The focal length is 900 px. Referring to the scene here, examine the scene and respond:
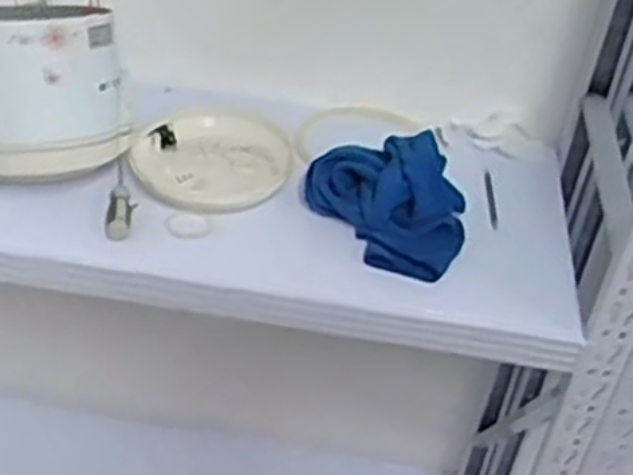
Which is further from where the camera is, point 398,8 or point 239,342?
point 239,342

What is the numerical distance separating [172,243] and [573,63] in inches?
25.03

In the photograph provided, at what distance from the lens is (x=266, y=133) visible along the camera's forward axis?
1.201 metres

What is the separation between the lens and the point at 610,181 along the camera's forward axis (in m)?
1.115

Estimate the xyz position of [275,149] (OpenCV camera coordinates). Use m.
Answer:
(-0.055, -0.117, 1.198)

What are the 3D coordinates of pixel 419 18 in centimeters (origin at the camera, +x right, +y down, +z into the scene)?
(16.4, -35.0, 143.2)

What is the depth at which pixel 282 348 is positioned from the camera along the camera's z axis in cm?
171.8

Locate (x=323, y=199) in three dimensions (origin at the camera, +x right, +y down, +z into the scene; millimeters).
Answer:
(9, -47, 1107)

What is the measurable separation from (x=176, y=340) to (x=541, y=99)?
0.866 m

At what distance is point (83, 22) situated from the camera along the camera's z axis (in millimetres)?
1012

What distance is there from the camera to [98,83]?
1.060m

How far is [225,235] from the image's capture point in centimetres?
110.7

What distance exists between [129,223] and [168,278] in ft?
0.277

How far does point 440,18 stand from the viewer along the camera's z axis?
1409 mm

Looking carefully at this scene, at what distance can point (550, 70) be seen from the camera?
1.321 meters

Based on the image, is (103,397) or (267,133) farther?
(103,397)

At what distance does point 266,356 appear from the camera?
5.724 ft

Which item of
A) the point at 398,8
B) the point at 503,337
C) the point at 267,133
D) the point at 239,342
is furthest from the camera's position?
the point at 239,342

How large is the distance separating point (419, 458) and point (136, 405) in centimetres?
61.0

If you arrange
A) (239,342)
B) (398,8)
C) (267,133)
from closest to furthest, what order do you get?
(267,133) < (398,8) < (239,342)

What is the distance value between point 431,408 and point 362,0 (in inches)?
30.14

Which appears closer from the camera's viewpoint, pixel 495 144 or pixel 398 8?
pixel 495 144

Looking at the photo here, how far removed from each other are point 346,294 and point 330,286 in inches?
0.91
